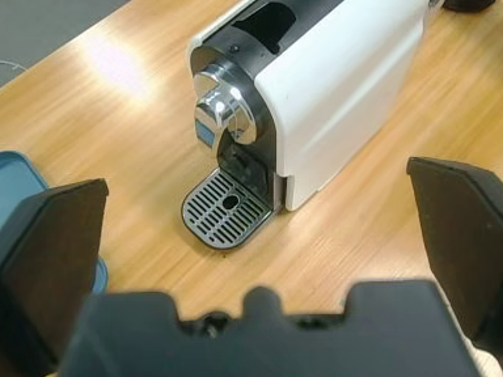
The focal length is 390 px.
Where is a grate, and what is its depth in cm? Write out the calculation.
Location: (222, 210)
Edges: (197, 186), (248, 237)
Span in the image = √((248 − 197)² + (237 − 186)²) = 72 px
Actual span ≈ 8.1 cm
Distance = focal length × actual span ÷ span in the image = 390 × 8.1 ÷ 72 = 43.9 cm
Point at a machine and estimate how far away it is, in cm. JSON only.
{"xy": [300, 71], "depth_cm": 26.0}
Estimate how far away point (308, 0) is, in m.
0.272
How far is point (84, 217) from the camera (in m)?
0.108
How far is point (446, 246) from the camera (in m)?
0.102
